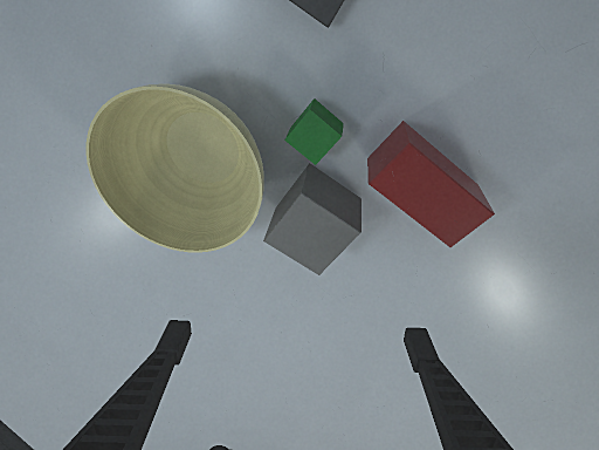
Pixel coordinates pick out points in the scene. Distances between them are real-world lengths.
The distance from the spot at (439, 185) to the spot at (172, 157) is 177 millimeters.
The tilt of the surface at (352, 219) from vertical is 1 degree.
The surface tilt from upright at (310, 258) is 90 degrees.
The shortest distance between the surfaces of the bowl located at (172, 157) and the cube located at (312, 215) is 13 millimeters.
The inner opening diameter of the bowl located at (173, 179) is 101 millimeters.
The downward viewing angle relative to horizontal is 56 degrees.
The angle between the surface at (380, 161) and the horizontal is 90 degrees.
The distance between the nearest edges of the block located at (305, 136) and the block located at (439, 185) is 27 millimeters.
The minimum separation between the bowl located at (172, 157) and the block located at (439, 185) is 60 millimeters.
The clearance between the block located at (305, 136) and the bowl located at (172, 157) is 16 millimeters.
